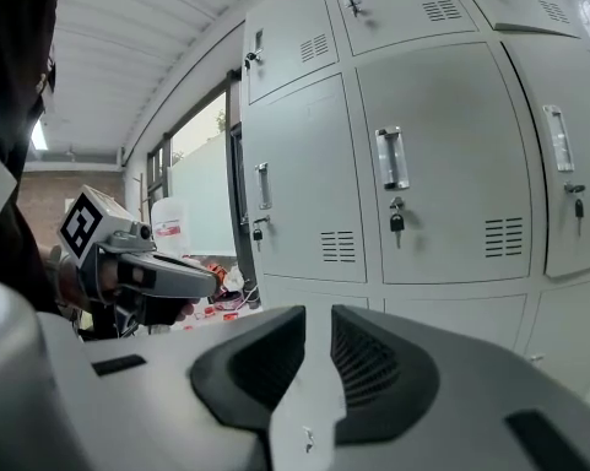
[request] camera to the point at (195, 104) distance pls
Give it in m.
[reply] 2.041 metres.
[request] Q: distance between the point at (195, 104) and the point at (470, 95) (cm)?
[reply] 293.8 centimetres.
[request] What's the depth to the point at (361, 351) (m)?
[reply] 0.082 metres.
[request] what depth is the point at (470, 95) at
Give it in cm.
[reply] 16.6 centimetres.
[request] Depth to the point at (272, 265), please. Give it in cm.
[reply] 45.6 centimetres.
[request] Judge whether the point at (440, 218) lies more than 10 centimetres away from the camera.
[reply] Yes.
